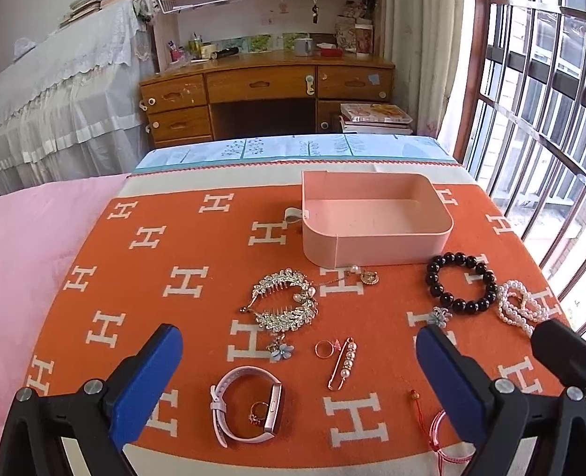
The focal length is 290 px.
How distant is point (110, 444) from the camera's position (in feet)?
0.145

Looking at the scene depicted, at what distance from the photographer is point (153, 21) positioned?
1.058m

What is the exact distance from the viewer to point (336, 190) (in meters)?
0.391

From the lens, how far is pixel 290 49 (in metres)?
1.421

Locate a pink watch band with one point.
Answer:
[249,406]

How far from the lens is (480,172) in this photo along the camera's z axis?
35.54 inches

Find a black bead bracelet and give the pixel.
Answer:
[461, 283]

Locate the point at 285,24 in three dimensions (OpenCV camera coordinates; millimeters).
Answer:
(-50, -1251, 1347)

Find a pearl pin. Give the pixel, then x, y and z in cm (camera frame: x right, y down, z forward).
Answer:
(343, 363), at (4.3, 10.9, 23.0)

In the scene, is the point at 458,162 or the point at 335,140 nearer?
the point at 335,140

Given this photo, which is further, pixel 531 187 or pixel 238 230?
pixel 531 187

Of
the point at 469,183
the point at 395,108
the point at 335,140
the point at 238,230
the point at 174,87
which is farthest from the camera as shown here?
the point at 174,87

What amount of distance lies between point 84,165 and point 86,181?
0.687 meters

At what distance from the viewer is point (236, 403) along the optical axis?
20.7cm

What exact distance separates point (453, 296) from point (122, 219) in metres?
0.471

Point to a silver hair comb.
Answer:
[282, 301]

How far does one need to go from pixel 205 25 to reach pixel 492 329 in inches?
74.69

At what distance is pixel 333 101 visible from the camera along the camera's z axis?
116.3 cm

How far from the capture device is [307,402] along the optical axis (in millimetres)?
207

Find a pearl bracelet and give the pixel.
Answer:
(521, 308)

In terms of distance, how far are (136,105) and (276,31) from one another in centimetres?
90.3

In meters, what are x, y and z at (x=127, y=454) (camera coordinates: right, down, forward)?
(-0.144, 0.185, 0.163)

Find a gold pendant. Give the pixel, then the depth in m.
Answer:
(369, 276), 0.295 m
